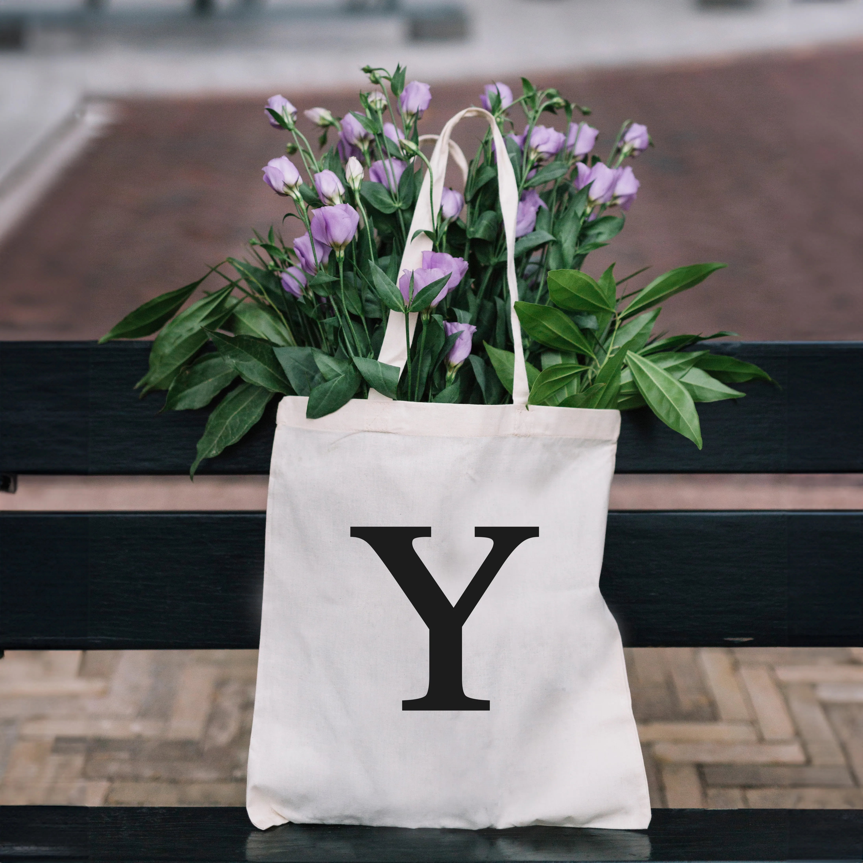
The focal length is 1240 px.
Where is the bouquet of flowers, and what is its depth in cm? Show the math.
Position in the image: (453, 284)
Endpoints: (106, 336), (717, 263)
Span in the image = √((717 - 106)² + (336 - 263)²) = 615 px
Physical span ≈ 59.9 cm
Depth = focal length × physical span / span in the image = 1240 × 59.9 / 615 = 120.8 cm
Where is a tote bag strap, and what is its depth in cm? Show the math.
Position in the image: (423, 245)
Endpoints: (384, 398), (475, 108)
Span in the image = √((475 - 384)² + (398 - 108)²) = 304 px
Physical span ≈ 28.3 cm
Depth = focal length × physical span / span in the image = 1240 × 28.3 / 304 = 115.4 cm
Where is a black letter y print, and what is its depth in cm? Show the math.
Position in the image: (440, 605)
Endpoints: (430, 527), (450, 709)
Span in the image = √((450 - 430)² + (709 - 527)²) = 183 px
Physical span ≈ 16.9 cm
Depth = focal length × physical span / span in the image = 1240 × 16.9 / 183 = 114.5 cm
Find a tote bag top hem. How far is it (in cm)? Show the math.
Position in the image: (456, 419)
Endpoints: (277, 416), (619, 424)
Span in the image = √((619 - 277)² + (424 - 416)²) = 342 px
Physical span ≈ 31.6 cm
Depth = focal length × physical span / span in the image = 1240 × 31.6 / 342 = 114.6 cm
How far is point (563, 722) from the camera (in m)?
1.159
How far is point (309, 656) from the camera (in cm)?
115.6
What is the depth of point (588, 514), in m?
1.161
